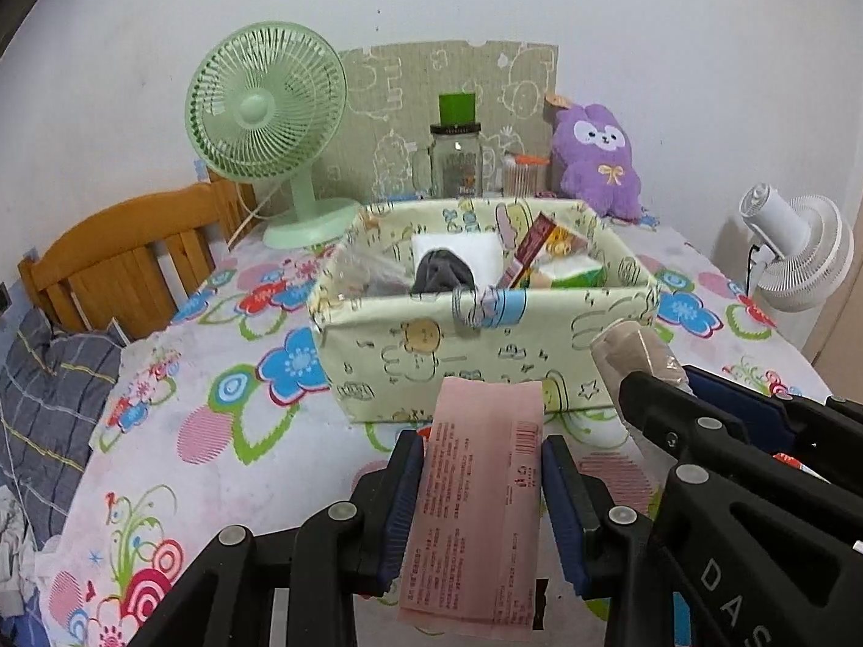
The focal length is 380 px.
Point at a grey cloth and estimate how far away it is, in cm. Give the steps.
Position in the image: (442, 272)
Edge pixels: (417, 271), (470, 269)
Size in pixels = √((470 − 417)² + (271 − 269)²) = 53 px
Physical size ≈ 3.6 cm
Depth = focal length × physical size / size in pixels = 380 × 3.6 / 53 = 25.8 cm
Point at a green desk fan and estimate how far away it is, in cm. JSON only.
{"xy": [266, 98], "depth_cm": 30.7}
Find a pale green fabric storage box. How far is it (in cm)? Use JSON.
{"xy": [384, 351], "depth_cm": 19.6}
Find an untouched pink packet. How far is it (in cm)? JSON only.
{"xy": [473, 544], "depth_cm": 9.8}
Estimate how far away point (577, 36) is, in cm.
47.1
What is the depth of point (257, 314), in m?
0.35
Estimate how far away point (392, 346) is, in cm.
19.5
